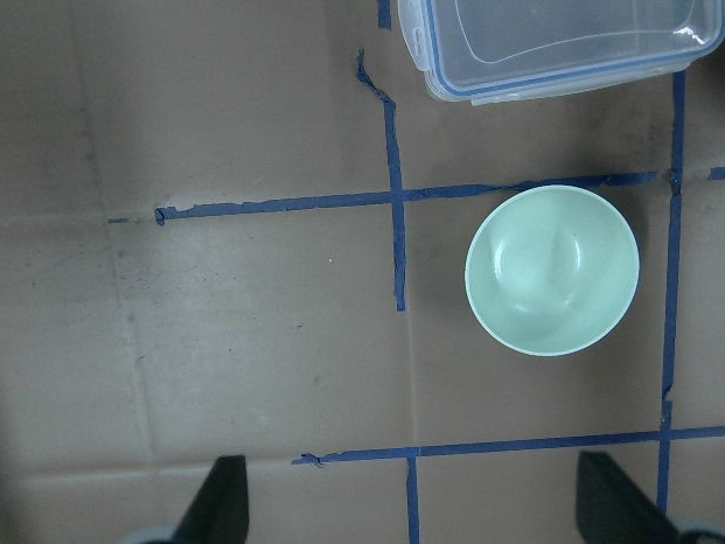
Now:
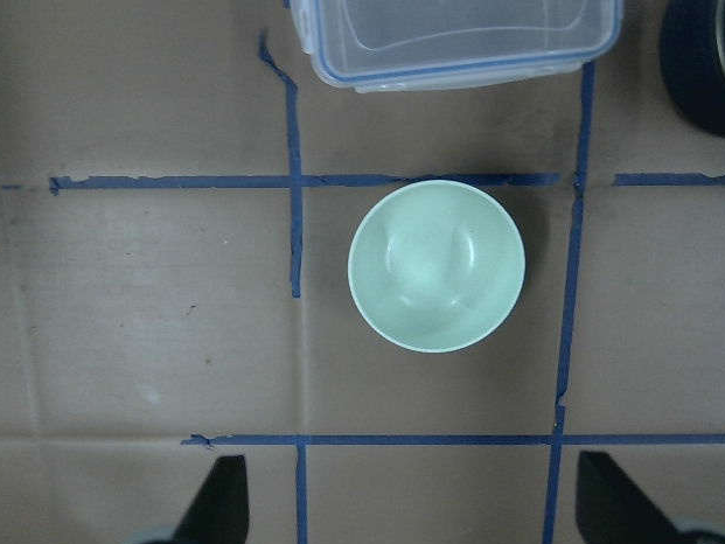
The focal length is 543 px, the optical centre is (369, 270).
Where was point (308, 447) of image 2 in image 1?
[418, 459]
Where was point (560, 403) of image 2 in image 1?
[667, 398]
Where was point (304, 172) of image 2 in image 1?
[404, 187]
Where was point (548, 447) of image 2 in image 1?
[656, 443]
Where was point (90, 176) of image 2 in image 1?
[195, 205]
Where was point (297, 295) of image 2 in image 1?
[402, 309]
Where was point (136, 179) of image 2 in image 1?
[239, 204]
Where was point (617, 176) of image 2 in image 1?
[712, 170]
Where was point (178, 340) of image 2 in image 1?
[285, 360]
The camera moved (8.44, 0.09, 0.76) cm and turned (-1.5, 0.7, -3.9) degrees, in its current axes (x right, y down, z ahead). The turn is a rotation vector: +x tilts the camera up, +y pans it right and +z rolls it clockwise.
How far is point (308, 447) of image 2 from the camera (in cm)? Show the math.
In image 1: (418, 459)
Lens distortion: small
With the camera's turn undone = (418, 459) rotated by (1.5, -0.7, 3.9) degrees = (399, 446)
Parallax in x = 399 - 308 = 91 px
Pixels from centre = 399 - 369 = 30 px
Depth = (focal length · move right - pixels from centre · move ahead) / parallax = (543 · 8.44 - 30 · 0.76) / 91 = (4582.92 - 22.8) / 91 = 4560.12 / 91 = 50.1 cm
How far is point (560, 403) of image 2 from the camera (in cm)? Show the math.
In image 1: (667, 398)
Lens distortion: small
With the camera's turn undone = (667, 398) rotated by (1.5, -0.7, 3.9) degrees = (648, 402)
Parallax in x = 648 - 560 = 88 px
Pixels from centre = 648 - 369 = 279 px
Depth = (focal length · move right - pixels from centre · move ahead) / parallax = (543 · 8.44 - 279 · 0.76) / 88 = (4582.92 - 212.04) / 88 = 4370.88 / 88 = 49.7 cm
